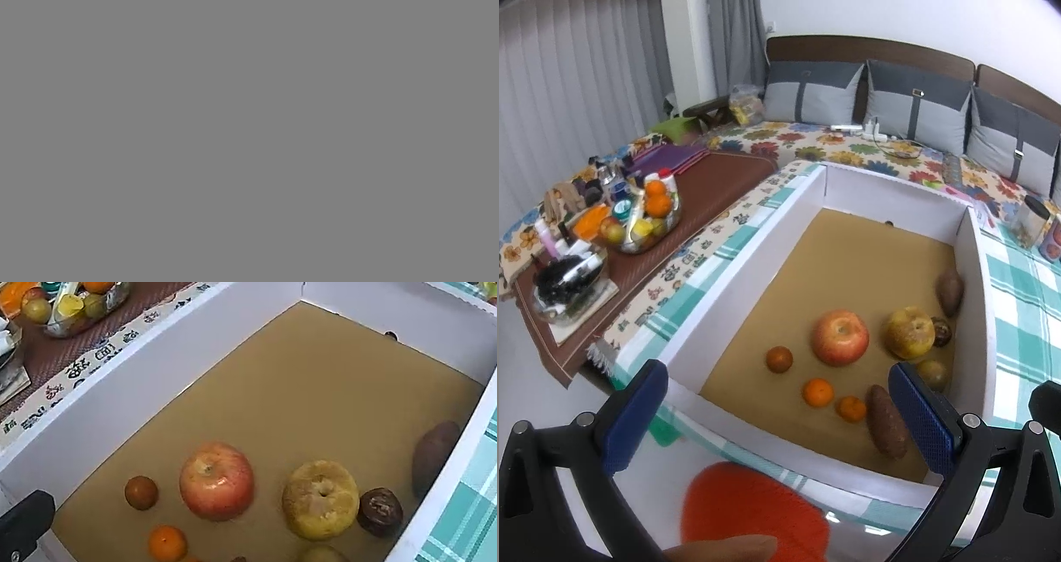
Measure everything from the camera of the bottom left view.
* **the yellow pear-like fruit at <320, 499> grasp width:** 6.3 centimeters
* **the red apple at <216, 482> width (real):** 6.5 centimeters
* **the reddish-brown small fruit at <141, 493> range from camera:** 36.0 centimeters
